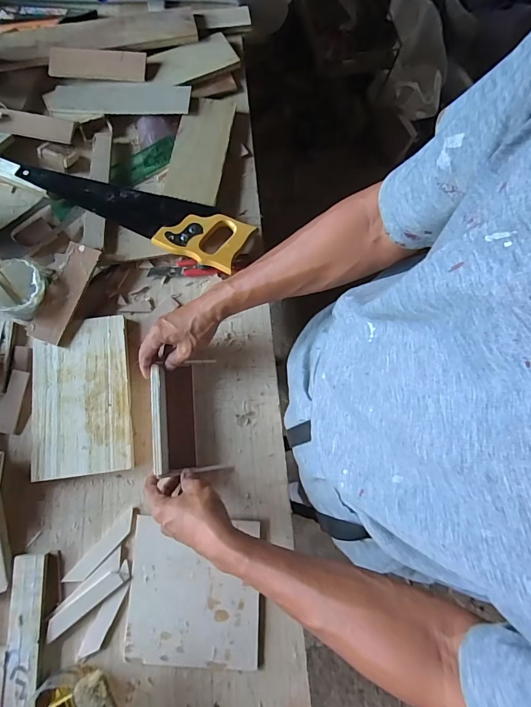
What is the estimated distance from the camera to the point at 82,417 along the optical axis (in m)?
0.55

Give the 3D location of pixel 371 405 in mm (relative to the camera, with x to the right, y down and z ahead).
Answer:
(83, 41, 328)

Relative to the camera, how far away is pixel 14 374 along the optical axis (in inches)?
21.89

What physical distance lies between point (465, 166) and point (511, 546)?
240 mm

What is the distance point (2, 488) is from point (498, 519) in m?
0.60

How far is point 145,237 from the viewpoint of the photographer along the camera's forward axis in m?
0.60

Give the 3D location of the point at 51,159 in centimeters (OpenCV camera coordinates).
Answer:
(-39.1, -35.4, 63.1)

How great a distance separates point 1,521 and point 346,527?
458 millimetres

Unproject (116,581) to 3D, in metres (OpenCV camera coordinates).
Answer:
(-0.206, 0.307, 0.518)

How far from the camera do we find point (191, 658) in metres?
0.51

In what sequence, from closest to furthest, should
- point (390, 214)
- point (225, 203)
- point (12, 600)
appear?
point (390, 214)
point (12, 600)
point (225, 203)

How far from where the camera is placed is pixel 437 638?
0.33 metres

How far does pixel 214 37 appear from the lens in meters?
0.73

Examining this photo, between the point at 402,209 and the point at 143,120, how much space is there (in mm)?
565

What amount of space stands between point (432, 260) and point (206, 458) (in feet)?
1.41

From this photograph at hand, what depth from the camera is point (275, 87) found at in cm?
180.2

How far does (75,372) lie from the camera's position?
556 millimetres

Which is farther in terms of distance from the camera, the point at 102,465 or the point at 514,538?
the point at 102,465

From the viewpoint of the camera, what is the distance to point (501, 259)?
0.21 metres

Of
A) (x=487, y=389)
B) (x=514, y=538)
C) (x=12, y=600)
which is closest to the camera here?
(x=514, y=538)

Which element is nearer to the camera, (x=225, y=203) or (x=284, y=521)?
(x=284, y=521)

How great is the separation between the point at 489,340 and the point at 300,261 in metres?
0.24

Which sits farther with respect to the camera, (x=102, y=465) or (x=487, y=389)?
(x=102, y=465)
